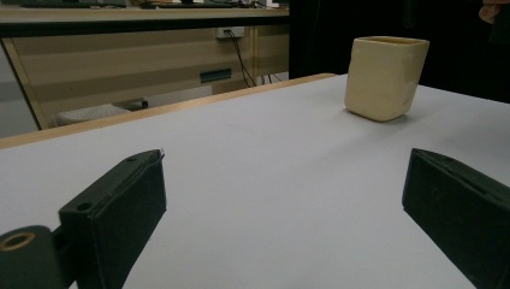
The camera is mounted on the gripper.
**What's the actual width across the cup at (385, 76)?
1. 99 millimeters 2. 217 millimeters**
1. 99 millimeters

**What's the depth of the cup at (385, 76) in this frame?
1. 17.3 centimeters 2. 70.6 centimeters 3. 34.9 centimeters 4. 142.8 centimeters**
3. 34.9 centimeters

